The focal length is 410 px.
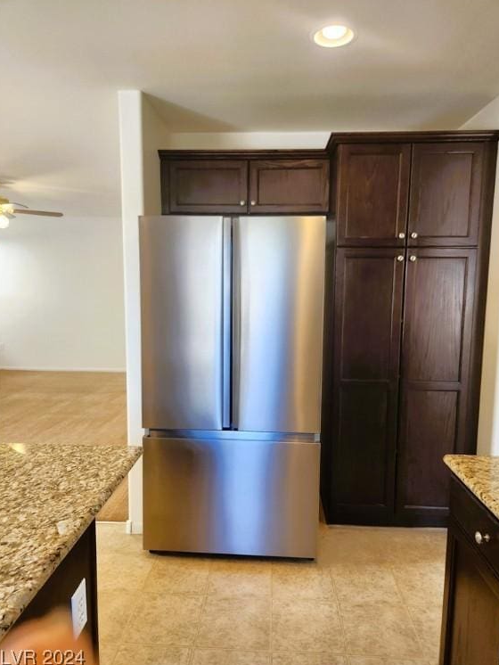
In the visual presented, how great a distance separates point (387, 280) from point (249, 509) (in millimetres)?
1474

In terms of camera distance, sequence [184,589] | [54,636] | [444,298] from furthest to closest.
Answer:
[444,298], [184,589], [54,636]

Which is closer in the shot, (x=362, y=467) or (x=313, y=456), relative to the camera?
(x=313, y=456)

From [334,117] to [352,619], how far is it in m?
2.69

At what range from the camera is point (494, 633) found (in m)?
1.00

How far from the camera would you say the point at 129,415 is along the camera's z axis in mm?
2363

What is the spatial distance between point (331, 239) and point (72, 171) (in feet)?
9.66

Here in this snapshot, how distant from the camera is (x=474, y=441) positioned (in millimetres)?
2404

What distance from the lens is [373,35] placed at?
66.8 inches

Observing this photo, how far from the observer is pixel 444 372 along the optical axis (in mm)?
2390

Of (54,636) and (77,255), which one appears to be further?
(77,255)

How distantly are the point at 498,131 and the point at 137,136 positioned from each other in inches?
77.2

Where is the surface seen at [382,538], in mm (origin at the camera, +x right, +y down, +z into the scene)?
(780, 1208, 2381)

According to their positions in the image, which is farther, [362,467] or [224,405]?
[362,467]

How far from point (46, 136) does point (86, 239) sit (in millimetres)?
3746

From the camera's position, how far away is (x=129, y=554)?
2.23 meters

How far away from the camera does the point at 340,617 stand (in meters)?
1.79

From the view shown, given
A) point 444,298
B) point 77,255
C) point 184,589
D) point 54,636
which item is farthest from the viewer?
point 77,255

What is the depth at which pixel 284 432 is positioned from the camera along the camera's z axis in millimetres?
2056

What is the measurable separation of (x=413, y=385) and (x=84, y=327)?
18.9ft

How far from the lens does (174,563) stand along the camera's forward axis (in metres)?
2.15

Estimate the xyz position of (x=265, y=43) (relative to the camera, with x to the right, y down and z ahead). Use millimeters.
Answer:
(70, -1232, 1749)

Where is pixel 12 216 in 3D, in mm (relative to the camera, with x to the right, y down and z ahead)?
(-2465, -1207, 4261)
